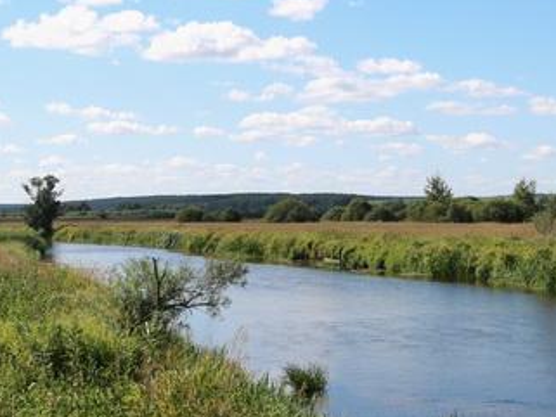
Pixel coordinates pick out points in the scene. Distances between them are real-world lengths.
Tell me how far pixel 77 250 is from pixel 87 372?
56.9m

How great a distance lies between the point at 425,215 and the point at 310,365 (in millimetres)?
60884

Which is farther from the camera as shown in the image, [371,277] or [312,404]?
[371,277]

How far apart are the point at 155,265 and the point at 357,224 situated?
182 ft

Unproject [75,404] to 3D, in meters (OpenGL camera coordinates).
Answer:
(-2.04, -2.00, -10.71)

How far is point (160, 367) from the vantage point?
14289mm

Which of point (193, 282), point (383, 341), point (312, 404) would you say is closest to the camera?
point (312, 404)

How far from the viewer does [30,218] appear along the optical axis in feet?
267

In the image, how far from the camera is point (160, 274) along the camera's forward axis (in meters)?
17.5

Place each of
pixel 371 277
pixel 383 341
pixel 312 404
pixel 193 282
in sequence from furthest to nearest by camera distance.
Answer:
pixel 371 277 → pixel 383 341 → pixel 193 282 → pixel 312 404

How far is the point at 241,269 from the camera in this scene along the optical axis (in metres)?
18.3

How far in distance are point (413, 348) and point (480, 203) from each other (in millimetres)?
57811

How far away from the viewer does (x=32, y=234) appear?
203 ft

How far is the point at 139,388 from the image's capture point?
12.1 m

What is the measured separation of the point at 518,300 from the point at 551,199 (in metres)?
15.9

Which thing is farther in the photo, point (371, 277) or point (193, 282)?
point (371, 277)

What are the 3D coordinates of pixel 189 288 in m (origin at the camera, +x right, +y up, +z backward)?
(-1.53, -1.41, -18.22)

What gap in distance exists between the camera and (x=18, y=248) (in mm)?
42184

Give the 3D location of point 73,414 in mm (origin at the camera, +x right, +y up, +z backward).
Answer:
(-1973, -2022, -10295)

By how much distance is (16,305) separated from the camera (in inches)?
711

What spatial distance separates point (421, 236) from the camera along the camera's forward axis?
162 feet

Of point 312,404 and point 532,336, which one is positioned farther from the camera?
point 532,336

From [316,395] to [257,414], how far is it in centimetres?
482
